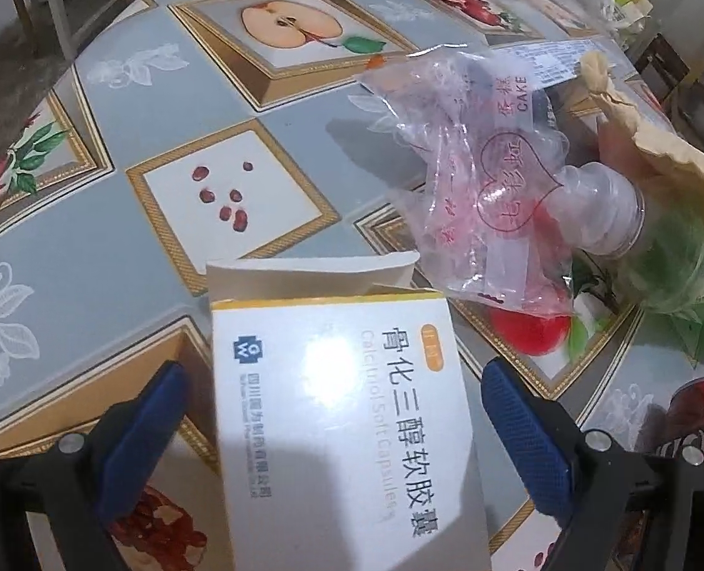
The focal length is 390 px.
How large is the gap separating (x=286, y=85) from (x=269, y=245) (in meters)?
0.10

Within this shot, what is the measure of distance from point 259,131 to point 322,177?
1.55 inches

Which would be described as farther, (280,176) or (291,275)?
(280,176)

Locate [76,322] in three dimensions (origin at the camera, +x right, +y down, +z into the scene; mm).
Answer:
(-99, 15, 113)

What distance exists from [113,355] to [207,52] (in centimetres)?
17.4

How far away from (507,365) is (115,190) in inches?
6.34

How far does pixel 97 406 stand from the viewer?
105 millimetres

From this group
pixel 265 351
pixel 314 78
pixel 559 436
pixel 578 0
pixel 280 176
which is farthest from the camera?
pixel 578 0

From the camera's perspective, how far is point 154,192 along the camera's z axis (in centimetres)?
14.1

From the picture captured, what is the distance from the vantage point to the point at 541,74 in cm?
17.2

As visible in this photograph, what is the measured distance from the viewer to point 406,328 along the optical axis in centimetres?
11.1

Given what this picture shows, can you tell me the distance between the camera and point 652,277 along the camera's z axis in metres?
0.15

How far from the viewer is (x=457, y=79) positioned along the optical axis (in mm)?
144

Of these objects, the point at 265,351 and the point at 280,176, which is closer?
the point at 265,351

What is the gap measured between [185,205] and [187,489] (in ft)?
0.35

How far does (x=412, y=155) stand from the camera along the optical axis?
0.18 metres

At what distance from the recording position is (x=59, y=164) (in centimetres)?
13.2

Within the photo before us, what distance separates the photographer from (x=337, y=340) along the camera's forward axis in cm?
10.4

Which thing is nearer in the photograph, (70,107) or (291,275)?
(291,275)

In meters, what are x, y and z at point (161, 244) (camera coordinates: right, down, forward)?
(-0.072, -0.015, 0.133)

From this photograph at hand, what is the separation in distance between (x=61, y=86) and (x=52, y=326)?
14.9 centimetres

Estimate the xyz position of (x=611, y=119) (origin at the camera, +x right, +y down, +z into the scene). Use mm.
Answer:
(152, -93, 170)

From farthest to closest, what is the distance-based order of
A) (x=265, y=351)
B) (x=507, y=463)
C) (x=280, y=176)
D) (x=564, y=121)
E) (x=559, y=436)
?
(x=564, y=121) > (x=280, y=176) > (x=507, y=463) > (x=265, y=351) > (x=559, y=436)
